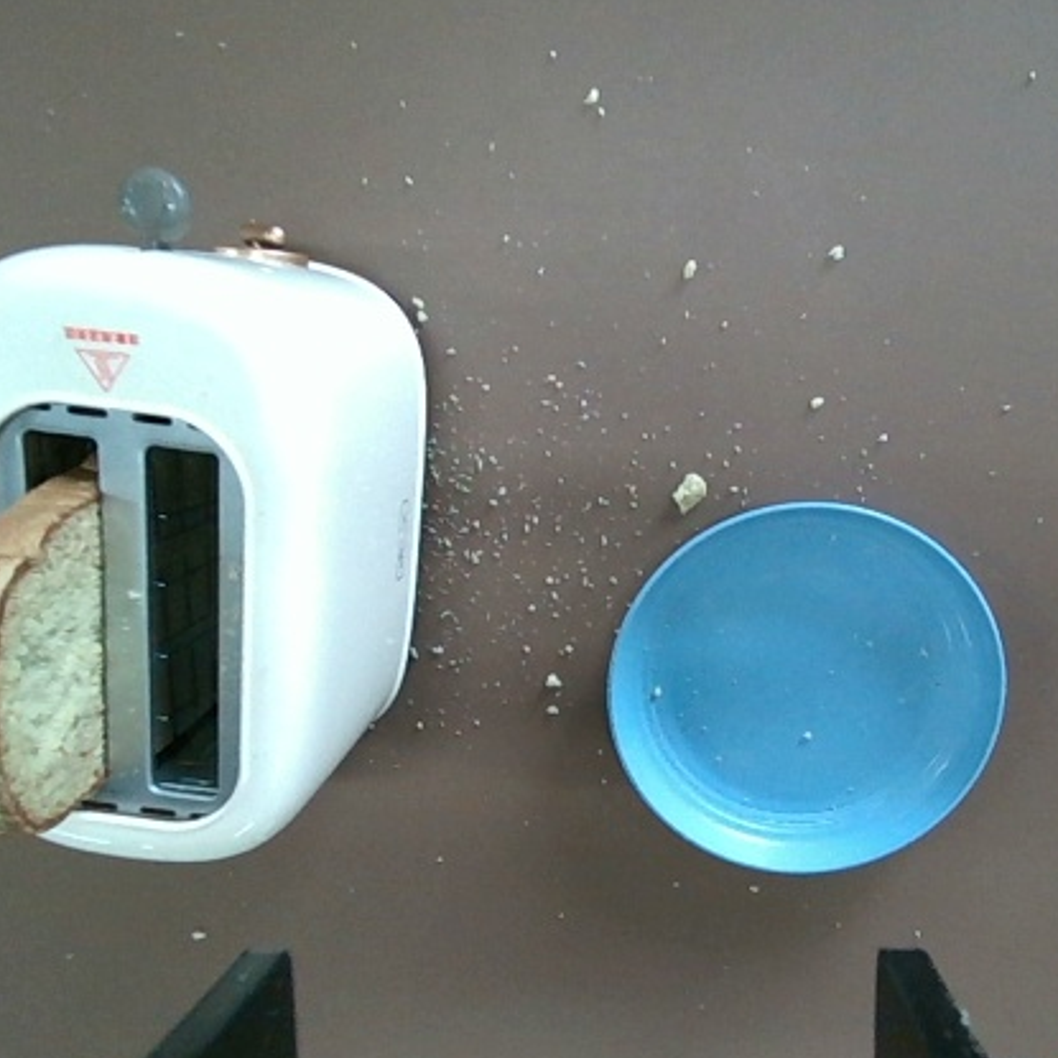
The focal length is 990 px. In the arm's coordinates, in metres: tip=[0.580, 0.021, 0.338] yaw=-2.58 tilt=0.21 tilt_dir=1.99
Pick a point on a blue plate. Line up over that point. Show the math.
Blue plate: at (809, 687)
Spot straight below the gripper: (650, 517)
Offset right in the image ≈ 0.080 m
Offset up in the image ≈ -0.088 m
Image right, in the arm's axes = (cos(yaw), sin(yaw)) = (cos(-2.58), sin(-2.58)) = (-0.846, -0.533)
Image up, in the arm's axes = (-sin(yaw), cos(yaw)) = (0.533, -0.846)
Move = offset right · image right + offset up · image up = 0.080 · (-0.846, -0.533) + (-0.088) · (0.533, -0.846) = (-0.115, 0.032) m
New position = tip + move = (0.580, 0.021) + (-0.115, 0.032) = (0.465, 0.053) m
Distance to move = √((-0.115)² + 0.032²) = 0.119 m
Lined up before the move (within 0.02 m)? 0.119 ≥ 0.02, so no
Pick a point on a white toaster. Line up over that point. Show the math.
White toaster: at (299, 511)
Spot straight below the gripper: (650, 517)
Offset right in the image ≈ -0.115 m
Offset up in the image ≈ 0.038 m
Image right, in the arm's axes = (cos(yaw), sin(yaw)) = (cos(-2.58), sin(-2.58)) = (-0.846, -0.533)
Image up, in the arm's axes = (-sin(yaw), cos(yaw)) = (0.533, -0.846)
Move = offset right · image right + offset up · image up = -0.115 · (-0.846, -0.533) + 0.038 · (0.533, -0.846) = (0.118, 0.029) m
New position = tip + move = (0.580, 0.021) + (0.118, 0.029) = (0.698, 0.050) m
Distance to move = √(0.118² + 0.029²) = 0.122 m
Lined up before the move (within 0.02 m)? 0.122 ≥ 0.02, so no
